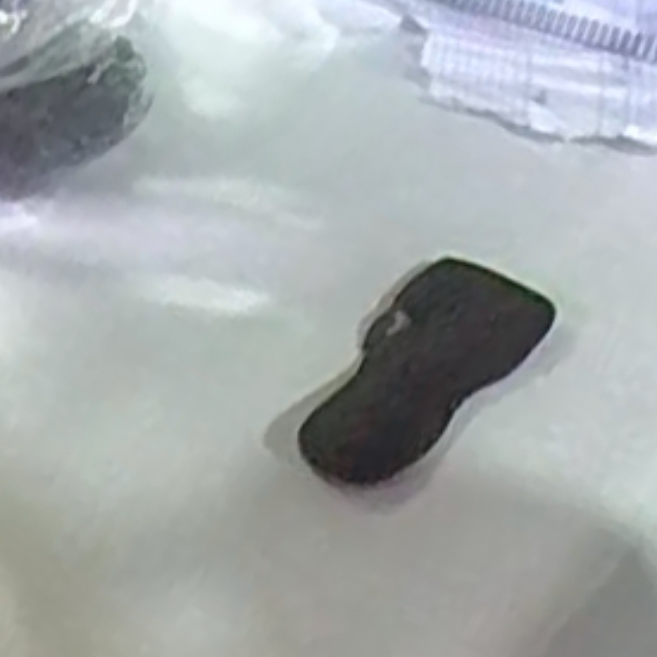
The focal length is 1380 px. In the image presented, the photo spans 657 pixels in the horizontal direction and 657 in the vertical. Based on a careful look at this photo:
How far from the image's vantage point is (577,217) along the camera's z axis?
58.8cm

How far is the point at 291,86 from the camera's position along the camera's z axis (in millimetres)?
676

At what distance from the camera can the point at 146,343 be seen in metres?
0.55

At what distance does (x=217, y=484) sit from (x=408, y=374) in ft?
0.29

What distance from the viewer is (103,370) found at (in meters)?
0.54

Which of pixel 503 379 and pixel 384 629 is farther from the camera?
pixel 503 379

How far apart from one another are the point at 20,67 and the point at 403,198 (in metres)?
0.18

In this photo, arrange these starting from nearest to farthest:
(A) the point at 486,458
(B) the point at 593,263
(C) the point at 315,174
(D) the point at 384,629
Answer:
(D) the point at 384,629
(A) the point at 486,458
(B) the point at 593,263
(C) the point at 315,174

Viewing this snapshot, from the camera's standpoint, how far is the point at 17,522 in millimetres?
496

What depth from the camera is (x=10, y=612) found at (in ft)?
1.52

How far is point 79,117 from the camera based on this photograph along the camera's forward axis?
0.59m

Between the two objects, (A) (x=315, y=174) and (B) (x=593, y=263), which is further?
(A) (x=315, y=174)

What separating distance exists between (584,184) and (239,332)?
0.17 metres

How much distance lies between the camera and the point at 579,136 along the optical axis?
63.8 cm

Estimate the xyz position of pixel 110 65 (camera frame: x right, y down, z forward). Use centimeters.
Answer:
(-9.0, -10.8, 57.2)

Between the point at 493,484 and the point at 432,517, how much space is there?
0.03 m

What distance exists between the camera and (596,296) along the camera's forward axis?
55.7cm

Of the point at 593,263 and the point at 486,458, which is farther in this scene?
the point at 593,263

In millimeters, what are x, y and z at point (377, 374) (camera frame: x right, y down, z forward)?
(19, 18, 537)

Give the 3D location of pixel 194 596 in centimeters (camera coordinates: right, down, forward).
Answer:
(-4.6, 9.1, 46.7)

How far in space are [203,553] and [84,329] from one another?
0.401 feet

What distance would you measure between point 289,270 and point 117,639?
7.53 inches

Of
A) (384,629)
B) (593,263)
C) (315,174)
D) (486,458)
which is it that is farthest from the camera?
(315,174)
